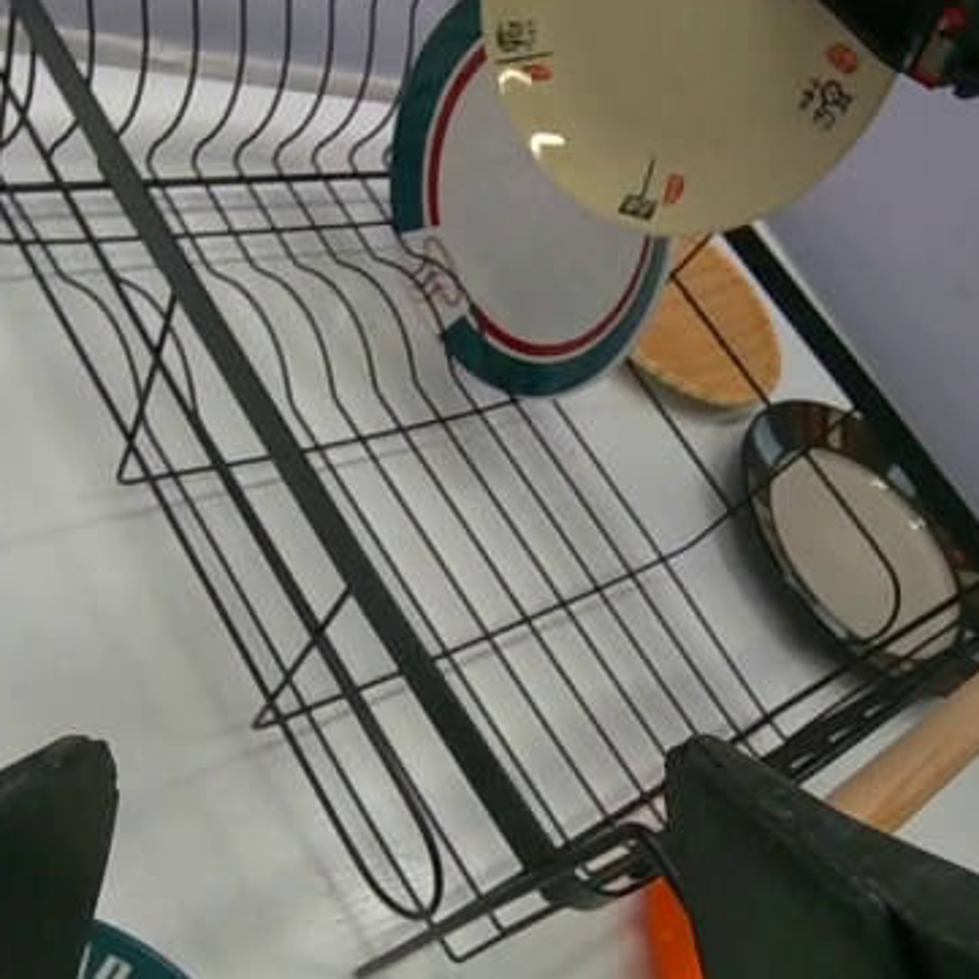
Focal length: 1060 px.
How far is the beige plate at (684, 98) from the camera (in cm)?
36.5
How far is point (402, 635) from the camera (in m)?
0.296
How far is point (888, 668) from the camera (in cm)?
63.2
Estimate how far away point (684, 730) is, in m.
0.541
